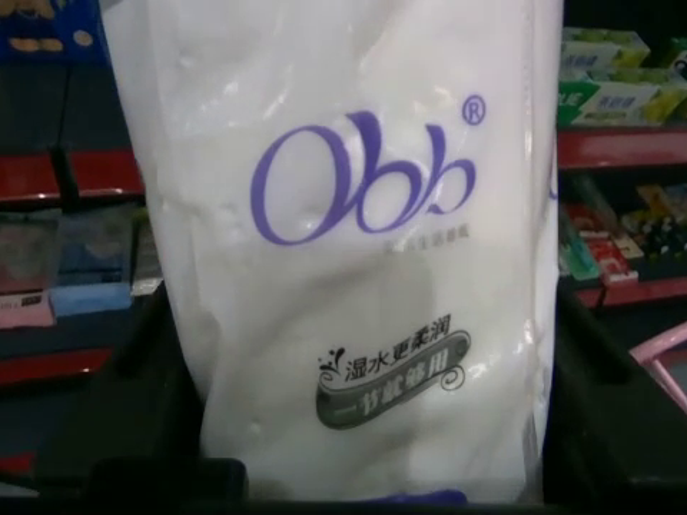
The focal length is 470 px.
How far back from the lens is the point at (x=664, y=50)?
[A] 59.9cm
[B] 105.3cm
[C] 185.1cm
[D] 325.4cm
[A] 59.9cm
Could you estimate how far the point at (x=563, y=133) is from the camera?
[A] 51.0cm
[B] 93.0cm
[A] 51.0cm
Taking 90cm as the threshold, is the point at (x=60, y=178) beyond it from the camera?
[A] Yes
[B] No
[B] No
Would the point at (x=581, y=118) be farther from the viewpoint than the point at (x=10, y=329)?
[A] No
[B] Yes
[A] No
How much distance separates the camera from the point at (x=613, y=96)?
[A] 15.8cm
[B] 28.0cm
[C] 49.6cm
[D] 9.0cm
[C] 49.6cm
Give the depth of the point at (x=608, y=113) relative to the camera.
[A] 51.4cm
[B] 90.5cm
[A] 51.4cm
